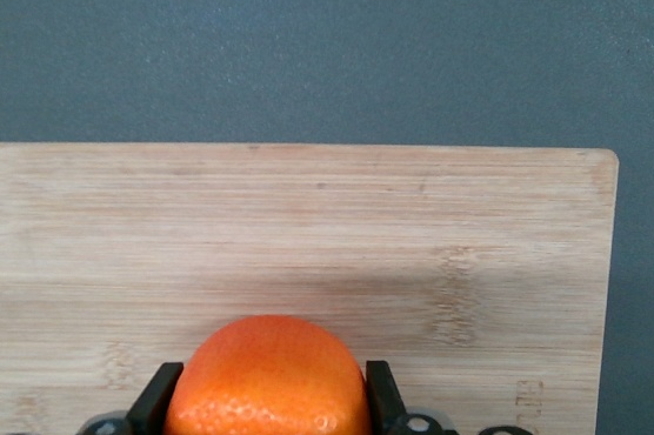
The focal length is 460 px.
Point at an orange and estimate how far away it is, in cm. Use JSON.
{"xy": [268, 425], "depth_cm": 11.3}
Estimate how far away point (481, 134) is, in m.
0.171
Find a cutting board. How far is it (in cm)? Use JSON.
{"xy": [85, 262], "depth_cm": 16.6}
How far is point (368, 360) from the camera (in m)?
0.167
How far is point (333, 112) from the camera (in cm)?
17.0
